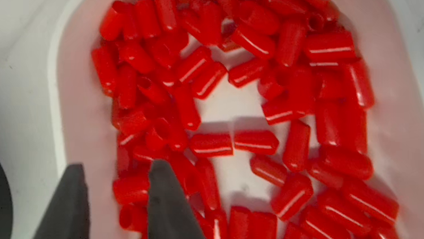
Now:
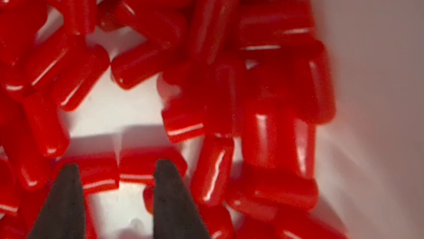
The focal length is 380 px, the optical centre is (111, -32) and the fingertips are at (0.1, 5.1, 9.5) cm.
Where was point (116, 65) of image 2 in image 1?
[231, 72]
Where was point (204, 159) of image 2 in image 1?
[291, 137]
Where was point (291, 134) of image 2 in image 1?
[349, 124]
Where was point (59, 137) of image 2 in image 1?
[195, 118]
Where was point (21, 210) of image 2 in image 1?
[168, 164]
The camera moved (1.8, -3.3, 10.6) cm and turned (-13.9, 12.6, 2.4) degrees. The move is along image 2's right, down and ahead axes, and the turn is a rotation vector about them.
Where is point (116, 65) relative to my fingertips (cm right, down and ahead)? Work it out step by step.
Match in image 1: (231, 72)
Lens distortion: small
With the camera's turn undone = (231, 72) rotated by (13.9, -12.6, -2.4) degrees = (143, -28)
Shift in y = -28 - 65 = -93 px
Pixels from centre = -28 - (-32) = 4 px
Depth = (focal length * move down - pixels from centre * move ahead) / shift = (380 * (-3.3) - 4 * 10.6) / (-93) = (-1254 - 42.4) / (-93) = -1296.4 / (-93) = 13.9 cm
Right of the camera: about 0.2 cm
Down from the camera: about 3.3 cm
From the fingertips = (right, down, depth) - fingertips = (0.2, 3.3, 13.9) - (0.1, 5.1, 9.5) = (0.1, -1.8, 4.4) cm
If I closed now, would that point be between the fingertips? no
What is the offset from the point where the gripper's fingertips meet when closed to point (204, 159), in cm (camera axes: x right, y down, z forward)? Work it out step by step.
Match in image 1: (291, 137)
Lens distortion: small
With the camera's turn undone = (291, 137) rotated by (13.9, -12.6, -2.4) degrees = (192, 23)
Shift in y = 23 - 159 = -136 px
Pixels from centre = 23 - (-32) = 55 px
Depth = (focal length * move down - pixels from centre * move ahead) / shift = (380 * (-3.3) - 55 * 10.6) / (-136) = (-1254 - 583) / (-136) = -1837 / (-136) = 13.5 cm
Right of the camera: about 3.3 cm
Down from the camera: about 6.3 cm
From the fingertips = (right, down, depth) - fingertips = (3.3, 6.3, 13.5) - (0.1, 5.1, 9.5) = (3.2, 1.2, 4.0) cm
If I closed now, would that point be between the fingertips? no
